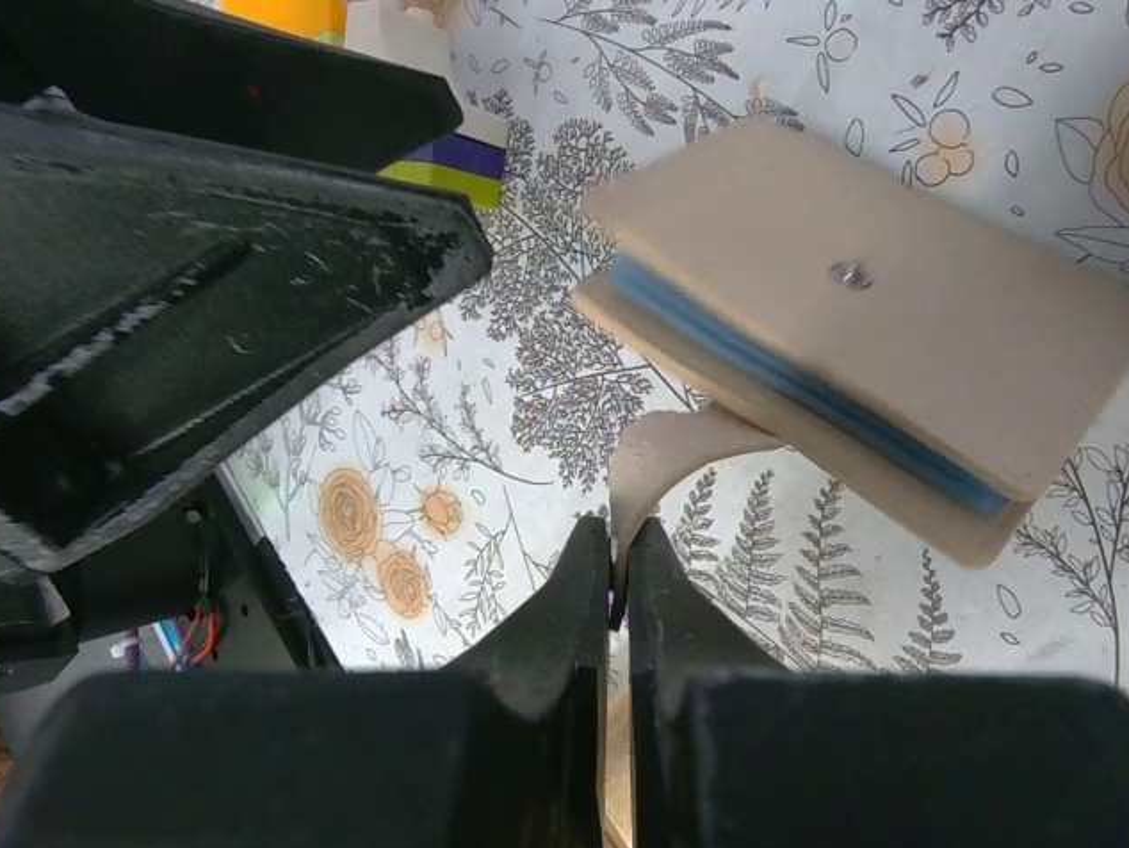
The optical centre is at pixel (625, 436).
[request] Report the vector from the camera to the tan wallet as three numbers in mm, with axes x right, y down, z forward.
[reply] (60, -21, 146)
